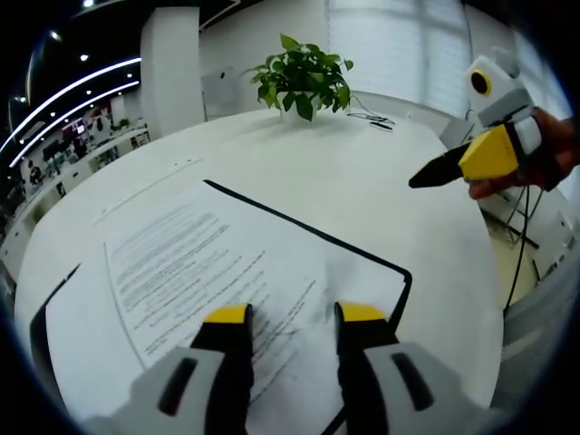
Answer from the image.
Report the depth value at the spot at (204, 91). around 265.1 centimetres
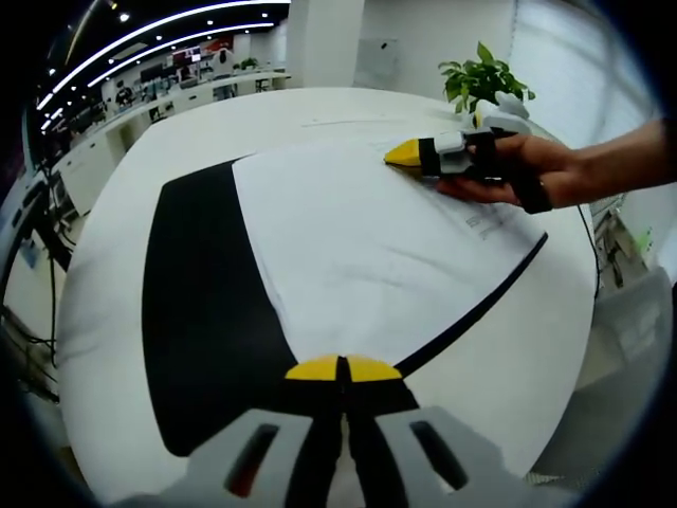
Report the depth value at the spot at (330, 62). around 200.5 centimetres
